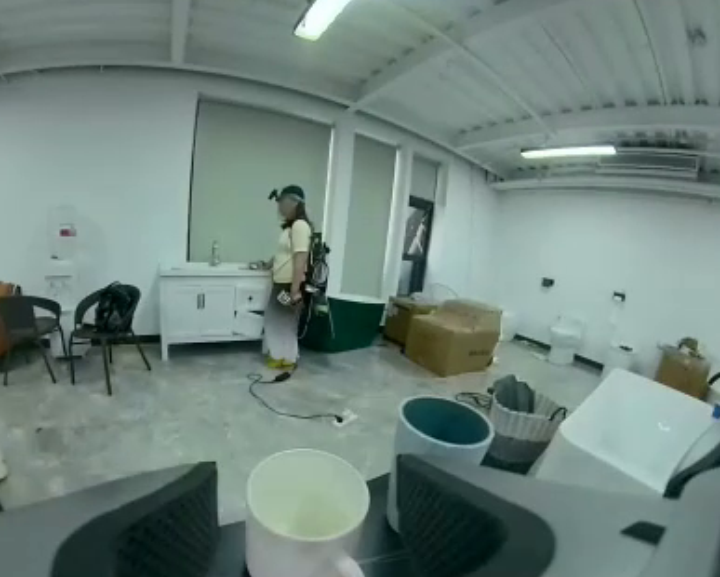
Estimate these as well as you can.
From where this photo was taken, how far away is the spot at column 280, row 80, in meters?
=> Roughly 2.424 m
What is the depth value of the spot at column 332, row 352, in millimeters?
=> Roughly 2720 mm
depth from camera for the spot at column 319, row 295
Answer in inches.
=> Roughly 86.5 in
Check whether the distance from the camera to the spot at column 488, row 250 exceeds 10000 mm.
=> No
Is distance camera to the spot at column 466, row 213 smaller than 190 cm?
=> No
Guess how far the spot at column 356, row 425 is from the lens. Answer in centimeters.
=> Roughly 158.7 cm
